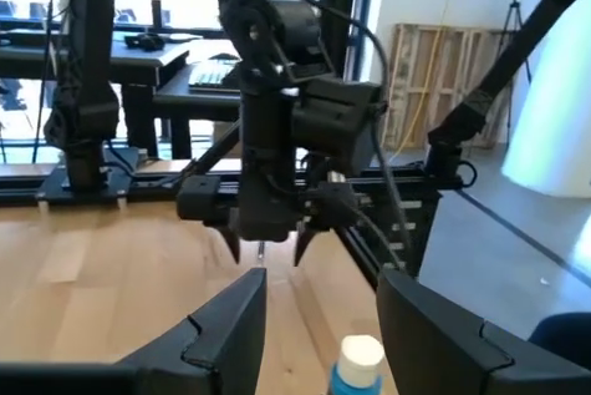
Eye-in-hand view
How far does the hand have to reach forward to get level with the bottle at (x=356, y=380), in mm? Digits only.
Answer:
104
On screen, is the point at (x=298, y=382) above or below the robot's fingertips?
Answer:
below
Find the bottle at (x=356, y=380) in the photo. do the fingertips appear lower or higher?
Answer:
higher
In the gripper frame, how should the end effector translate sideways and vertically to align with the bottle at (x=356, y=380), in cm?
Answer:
3.5 to the right / 12.6 down
